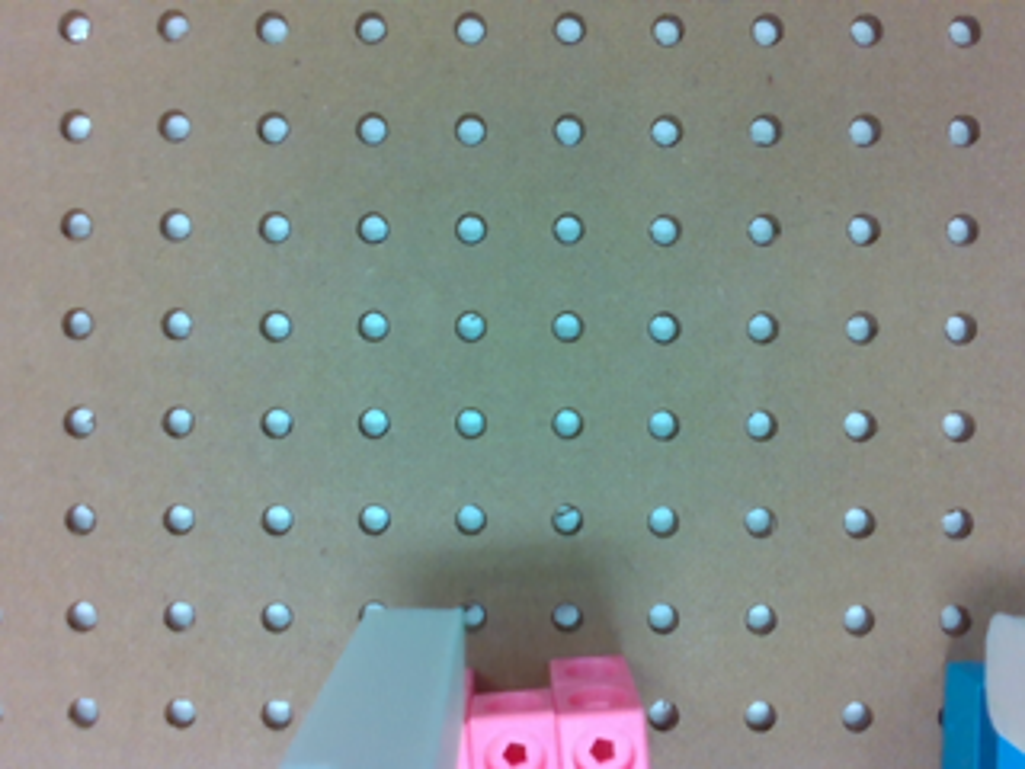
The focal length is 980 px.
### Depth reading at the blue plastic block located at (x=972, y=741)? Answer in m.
0.243 m.

